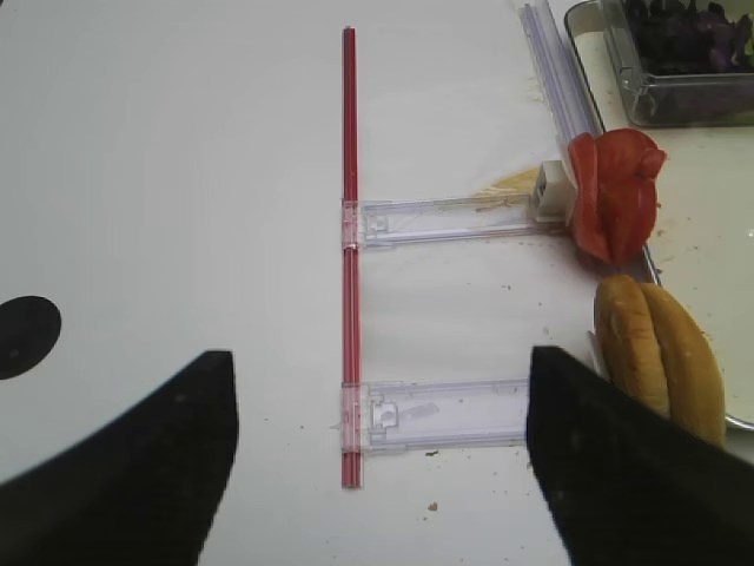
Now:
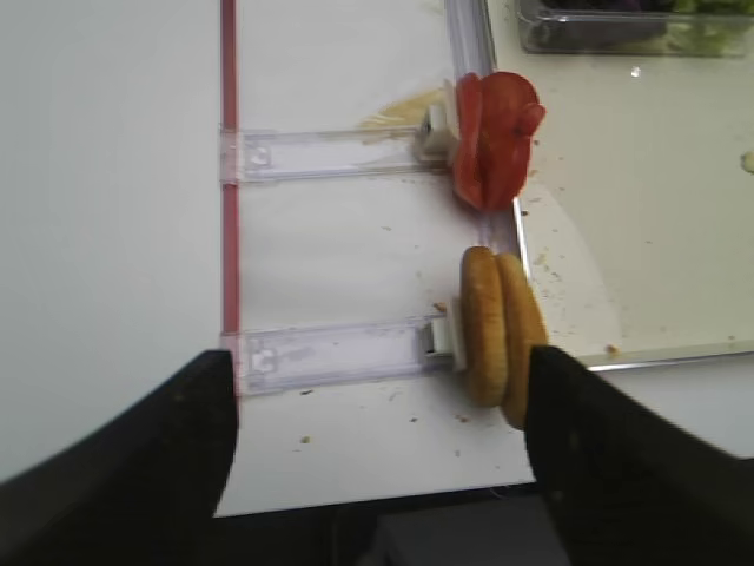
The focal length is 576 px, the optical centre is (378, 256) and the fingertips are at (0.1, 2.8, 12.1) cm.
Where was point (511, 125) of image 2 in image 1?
[631, 171]
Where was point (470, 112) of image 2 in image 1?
[586, 162]
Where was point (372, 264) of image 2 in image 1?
[495, 321]
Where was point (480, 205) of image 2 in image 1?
[606, 256]
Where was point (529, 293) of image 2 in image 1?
[680, 307]
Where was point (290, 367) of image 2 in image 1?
[413, 424]
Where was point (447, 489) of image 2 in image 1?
out of view
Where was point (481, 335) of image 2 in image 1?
[630, 353]
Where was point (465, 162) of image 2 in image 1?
[586, 210]
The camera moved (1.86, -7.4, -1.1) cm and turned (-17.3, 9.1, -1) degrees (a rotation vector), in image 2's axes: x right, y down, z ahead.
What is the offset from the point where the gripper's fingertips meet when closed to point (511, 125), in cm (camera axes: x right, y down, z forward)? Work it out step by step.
In image 1: (631, 171)
Lens distortion: small
With the camera's turn undone = (631, 171) rotated by (17.3, -9.1, 1) degrees = (548, -6)
Disparity in y = -6 - 125 = -131 px
Pixels from centre = -6 - 256 = -262 px
Depth = (focal length · move down - pixels from centre · move ahead) / disparity = (576 · (-7.4) - (-262) · (-1.1)) / (-131) = (-4262.4 - 288.2) / (-131) = -4550.6 / (-131) = 34.7 cm
Right of the camera = (x - centre x) · depth / focal length = (511 - 378) · 34.7 / 576 = 8.0 cm
Down from the camera = (y - centre y) · depth / focal length = (125 - 256) · 34.7 / 576 = -7.9 cm
From the fingertips = (right, down, depth) - fingertips = (8.0, -7.9, 34.7) - (0.1, 2.8, 12.1) = (7.9, -10.7, 22.6) cm
Is that point where the fingertips would close? no
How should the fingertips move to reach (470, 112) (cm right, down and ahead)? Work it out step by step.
In image 1: (586, 162)
Lens distortion: small
With the camera's turn undone = (586, 162) rotated by (17.3, -9.1, 1) degrees = (505, -20)
Disparity in y = -20 - 112 = -132 px
Pixels from centre = -20 - 256 = -276 px
Depth = (focal length · move down - pixels from centre · move ahead) / disparity = (576 · (-7.4) - (-276) · (-1.1)) / (-132) = (-4262.4 - 303.6) / (-132) = -4566 / (-132) = 34.6 cm
Right of the camera = (x - centre x) · depth / focal length = (470 - 378) · 34.6 / 576 = 5.5 cm
Down from the camera = (y - centre y) · depth / focal length = (112 - 256) · 34.6 / 576 = -8.7 cm
From the fingertips = (right, down, depth) - fingertips = (5.5, -8.7, 34.6) - (0.1, 2.8, 12.1) = (5.4, -11.5, 22.5) cm
Is that point where the fingertips would close? no
